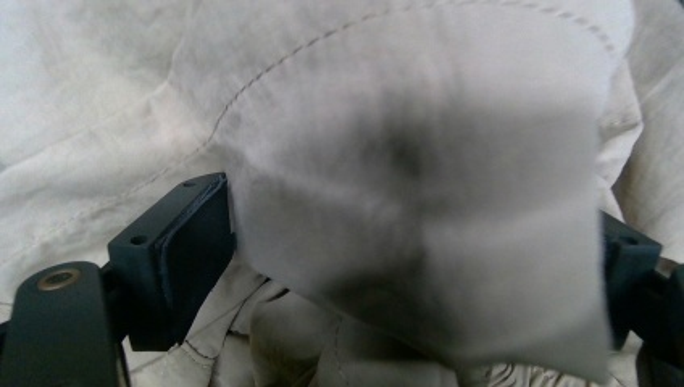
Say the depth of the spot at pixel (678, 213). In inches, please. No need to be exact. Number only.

5

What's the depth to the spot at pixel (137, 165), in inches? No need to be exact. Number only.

5

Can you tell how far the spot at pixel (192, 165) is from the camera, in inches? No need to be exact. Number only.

5

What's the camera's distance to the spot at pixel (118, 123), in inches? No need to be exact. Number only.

5

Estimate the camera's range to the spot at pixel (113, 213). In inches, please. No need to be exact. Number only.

5

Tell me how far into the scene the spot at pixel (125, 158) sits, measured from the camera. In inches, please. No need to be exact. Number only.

4

